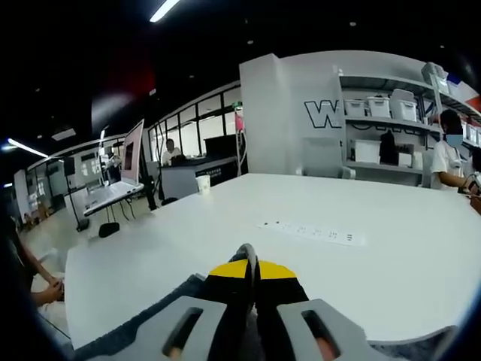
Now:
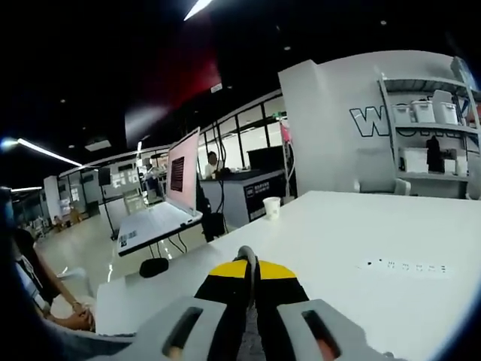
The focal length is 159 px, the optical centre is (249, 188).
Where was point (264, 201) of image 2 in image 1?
[197, 178]
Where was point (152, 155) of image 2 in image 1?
[114, 143]
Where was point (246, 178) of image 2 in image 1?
[198, 164]
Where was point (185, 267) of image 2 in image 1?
[130, 227]
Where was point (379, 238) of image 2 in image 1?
[288, 207]
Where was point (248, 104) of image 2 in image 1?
[208, 94]
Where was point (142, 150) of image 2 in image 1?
[105, 138]
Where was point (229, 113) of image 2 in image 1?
[190, 101]
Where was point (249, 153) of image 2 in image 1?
[205, 140]
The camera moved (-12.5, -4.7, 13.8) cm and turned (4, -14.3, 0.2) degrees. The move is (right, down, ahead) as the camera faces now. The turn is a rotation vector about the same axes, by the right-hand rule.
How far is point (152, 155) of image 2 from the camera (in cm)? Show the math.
Match in image 1: (114, 143)
Lens distortion: too large to triangulate
Estimated depth ≈ 506.5 cm
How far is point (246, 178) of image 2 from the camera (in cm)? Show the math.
Match in image 1: (198, 164)
Lens distortion: small
Without the rotation = (198, 164) rotated by (-4, 14.3, -0.2) degrees = (239, 176)
Shift in x = 239 − 246 = -7 px, too small to triangulate
Estimated depth ≈ 219.2 cm
